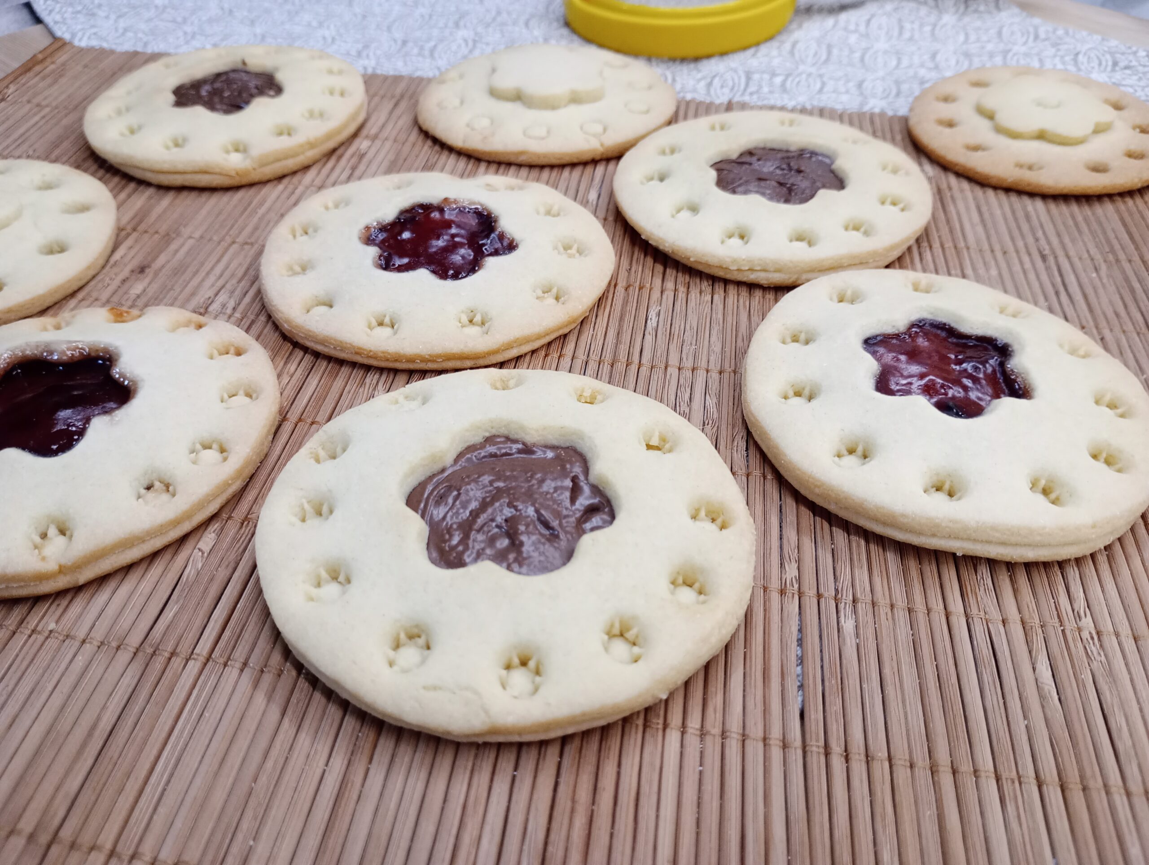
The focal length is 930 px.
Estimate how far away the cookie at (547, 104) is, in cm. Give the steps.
Opposite edges: (417, 105), (677, 104)
Actual size ≈ 8.1 cm
Size in the image = √((677 - 417)² + (105 - 104)²) = 260 px
Distance = focal length × actual size / size in the image = 930 × 8.1 / 260 = 29.0 cm
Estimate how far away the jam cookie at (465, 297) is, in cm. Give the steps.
Opposite edges: (260, 271), (613, 271)
Actual size ≈ 8.5 cm
Size in the image = 613 - 260 = 353 px
Distance = focal length × actual size / size in the image = 930 × 8.5 / 353 = 22.4 cm
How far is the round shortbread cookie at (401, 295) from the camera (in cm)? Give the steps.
Opposite edges: (258, 272), (613, 269)
Actual size ≈ 8.5 cm
Size in the image = √((613 - 258)² + (272 - 269)²) = 355 px
Distance = focal length × actual size / size in the image = 930 × 8.5 / 355 = 22.3 cm
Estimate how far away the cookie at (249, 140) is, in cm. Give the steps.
Opposite edges: (83, 117), (365, 116)
Actual size ≈ 8.5 cm
Size in the image = √((365 - 83)² + (117 - 116)²) = 282 px
Distance = focal length × actual size / size in the image = 930 × 8.5 / 282 = 28.0 cm
